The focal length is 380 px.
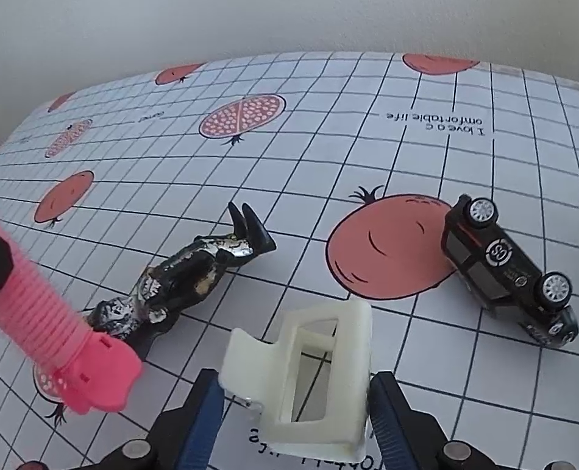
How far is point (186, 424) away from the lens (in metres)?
0.08

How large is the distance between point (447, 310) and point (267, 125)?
0.603 feet

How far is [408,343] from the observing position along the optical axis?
143 millimetres

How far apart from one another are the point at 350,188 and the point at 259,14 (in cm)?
26.8

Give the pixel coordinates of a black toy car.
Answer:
[507,270]

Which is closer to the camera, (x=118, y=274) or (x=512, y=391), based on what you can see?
(x=512, y=391)

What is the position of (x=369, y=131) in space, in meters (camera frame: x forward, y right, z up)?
(0.237, 0.052, 0.069)

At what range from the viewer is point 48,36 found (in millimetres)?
503

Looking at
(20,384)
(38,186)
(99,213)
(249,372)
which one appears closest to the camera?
(249,372)

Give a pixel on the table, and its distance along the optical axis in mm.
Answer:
(498, 168), 192 mm

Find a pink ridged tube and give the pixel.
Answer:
(22, 301)

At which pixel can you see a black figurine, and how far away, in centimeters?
[181, 283], 14.8 centimeters

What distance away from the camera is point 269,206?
8.39 inches

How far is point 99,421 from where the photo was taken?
150mm

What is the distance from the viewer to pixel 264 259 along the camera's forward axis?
0.621ft

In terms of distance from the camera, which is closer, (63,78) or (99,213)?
(99,213)

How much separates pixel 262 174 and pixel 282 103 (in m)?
0.09

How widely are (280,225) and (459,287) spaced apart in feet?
0.32

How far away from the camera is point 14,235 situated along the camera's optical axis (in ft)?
0.92

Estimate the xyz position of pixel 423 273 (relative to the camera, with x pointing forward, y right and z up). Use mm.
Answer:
(162, 61, -16)

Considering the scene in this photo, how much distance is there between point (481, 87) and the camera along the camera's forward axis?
0.25 meters
